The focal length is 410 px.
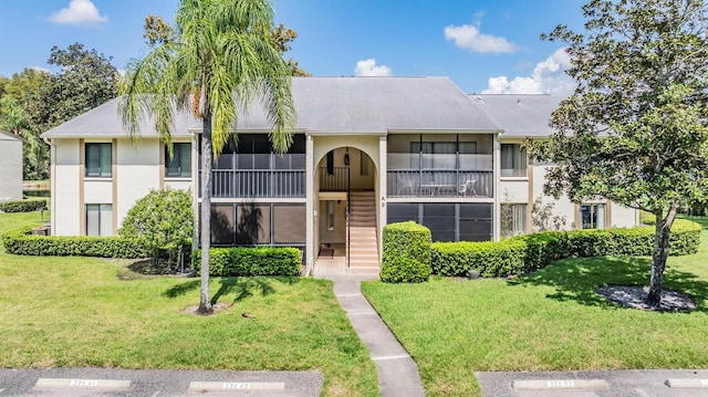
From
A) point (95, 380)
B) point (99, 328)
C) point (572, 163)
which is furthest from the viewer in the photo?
point (572, 163)

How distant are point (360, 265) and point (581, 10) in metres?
11.7

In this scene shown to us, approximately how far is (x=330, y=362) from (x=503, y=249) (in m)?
9.19

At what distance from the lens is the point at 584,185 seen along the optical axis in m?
10.4

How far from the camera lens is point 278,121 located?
37.2ft

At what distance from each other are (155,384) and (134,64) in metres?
7.71

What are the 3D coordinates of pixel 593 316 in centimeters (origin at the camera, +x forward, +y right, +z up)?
(1020, 595, -294)

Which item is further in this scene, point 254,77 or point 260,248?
point 260,248

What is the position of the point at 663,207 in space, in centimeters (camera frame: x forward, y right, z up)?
(959, 723, -21)

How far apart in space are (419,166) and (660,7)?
9088mm

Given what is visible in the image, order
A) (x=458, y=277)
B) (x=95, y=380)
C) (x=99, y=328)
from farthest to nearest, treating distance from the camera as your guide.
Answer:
(x=458, y=277)
(x=99, y=328)
(x=95, y=380)

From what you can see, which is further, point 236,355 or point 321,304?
point 321,304

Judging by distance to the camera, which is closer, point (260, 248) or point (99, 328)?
point (99, 328)

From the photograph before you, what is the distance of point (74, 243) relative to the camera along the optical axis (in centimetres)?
1828

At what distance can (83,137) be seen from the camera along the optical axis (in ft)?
62.5

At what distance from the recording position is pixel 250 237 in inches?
650

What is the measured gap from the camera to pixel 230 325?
987cm

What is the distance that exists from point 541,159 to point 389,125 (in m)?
6.57

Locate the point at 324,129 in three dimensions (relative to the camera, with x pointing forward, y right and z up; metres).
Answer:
(16.41, -1.17, 2.74)

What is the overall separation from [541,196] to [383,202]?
318 inches

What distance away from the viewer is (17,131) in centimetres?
4684

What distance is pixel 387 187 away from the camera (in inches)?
667

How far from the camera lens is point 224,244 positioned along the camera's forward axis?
1642 cm
